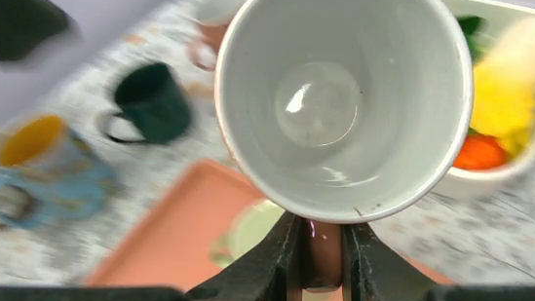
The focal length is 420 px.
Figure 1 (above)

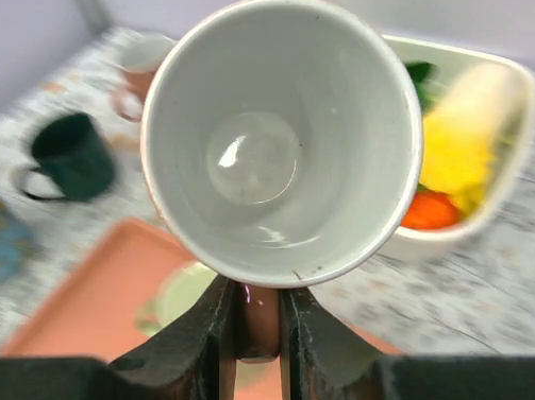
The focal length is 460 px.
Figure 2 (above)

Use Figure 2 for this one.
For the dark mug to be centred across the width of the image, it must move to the right.
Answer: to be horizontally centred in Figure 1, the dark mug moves right.
